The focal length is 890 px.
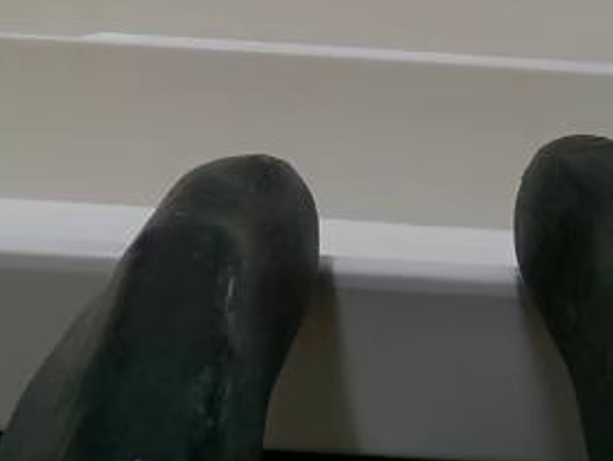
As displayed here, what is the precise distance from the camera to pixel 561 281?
8.9cm

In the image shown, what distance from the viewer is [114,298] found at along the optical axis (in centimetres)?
6.8

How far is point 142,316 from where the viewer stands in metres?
0.07

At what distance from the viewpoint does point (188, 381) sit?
6.1cm

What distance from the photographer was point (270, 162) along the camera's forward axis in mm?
95

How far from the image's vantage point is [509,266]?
0.10 m

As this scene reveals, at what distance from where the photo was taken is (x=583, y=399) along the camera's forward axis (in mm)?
85

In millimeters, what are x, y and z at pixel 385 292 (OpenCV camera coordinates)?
(10, 7, 107)

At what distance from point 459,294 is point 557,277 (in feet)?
0.06

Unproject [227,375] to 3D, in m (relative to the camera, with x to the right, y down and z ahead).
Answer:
(-0.005, 0.010, 0.062)

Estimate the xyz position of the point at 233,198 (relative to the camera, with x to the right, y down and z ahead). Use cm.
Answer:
(-0.7, -0.3, 8.4)

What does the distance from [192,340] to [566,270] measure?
0.136ft

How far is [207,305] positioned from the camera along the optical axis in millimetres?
66

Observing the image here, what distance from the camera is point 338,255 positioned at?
0.349ft

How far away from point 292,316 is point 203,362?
0.105 ft
